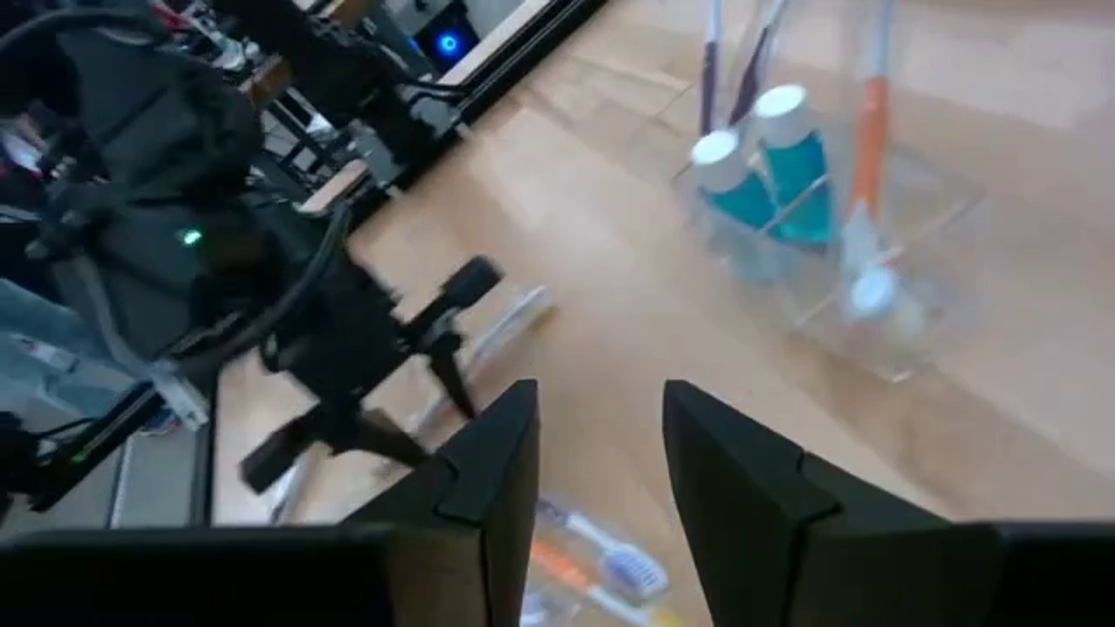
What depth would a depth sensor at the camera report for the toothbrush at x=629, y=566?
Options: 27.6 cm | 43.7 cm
27.6 cm
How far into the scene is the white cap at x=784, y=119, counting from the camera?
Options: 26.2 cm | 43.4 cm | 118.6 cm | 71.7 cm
26.2 cm
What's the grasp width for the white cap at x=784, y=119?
2.4 cm.
